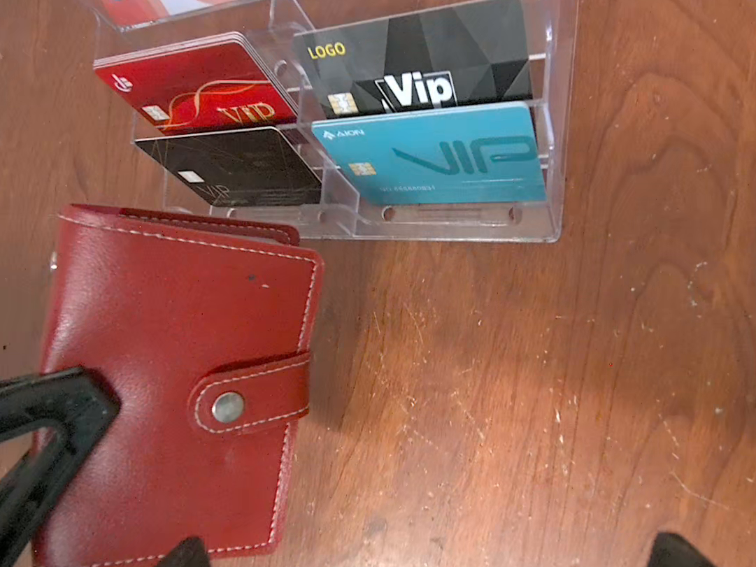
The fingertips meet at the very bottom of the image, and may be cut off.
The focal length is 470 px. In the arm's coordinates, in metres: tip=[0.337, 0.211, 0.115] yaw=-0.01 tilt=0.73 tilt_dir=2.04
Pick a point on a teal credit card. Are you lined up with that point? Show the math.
Teal credit card: pixel (449, 156)
Going straight down, the gripper lands at: (522, 467)
Gap right in the image: about -0.018 m
Gap up in the image: about 0.114 m
Image right, in the arm's axes = (cos(yaw), sin(yaw)) = (cos(-0.01), sin(-0.01)) = (1.000, -0.010)
Image up, in the arm's axes = (-sin(yaw), cos(yaw)) = (0.010, 1.000)
Move = gap right * image right + gap up * image up = -0.018 * (1.000, -0.010) + 0.114 * (0.010, 1.000) = (-0.017, 0.114) m
Target = tip + move = (0.337, 0.211) + (-0.017, 0.114) = (0.320, 0.325) m
Distance to move = sqrt((-0.017)^2 + 0.114^2) = 0.115 m
Lined up (within 0.02 m)? 0.115 >= 0.02, so no
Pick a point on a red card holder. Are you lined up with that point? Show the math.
Red card holder: pixel (183, 298)
Going straight down, the gripper lands at: (522, 467)
Gap right in the image: about -0.083 m
Gap up in the image: about 0.056 m
Image right, in the arm's axes = (cos(yaw), sin(yaw)) = (cos(-0.01), sin(-0.01)) = (1.000, -0.010)
Image up, in the arm's axes = (-sin(yaw), cos(yaw)) = (0.010, 1.000)
Move = gap right * image right + gap up * image up = -0.083 * (1.000, -0.010) + 0.056 * (0.010, 1.000) = (-0.082, 0.057) m
Target = tip + move = (0.337, 0.211) + (-0.082, 0.057) = (0.255, 0.268) m
Distance to move = sqrt((-0.082)^2 + 0.057^2) = 0.100 m
Lined up (within 0.02 m)? 0.100 >= 0.02, so no
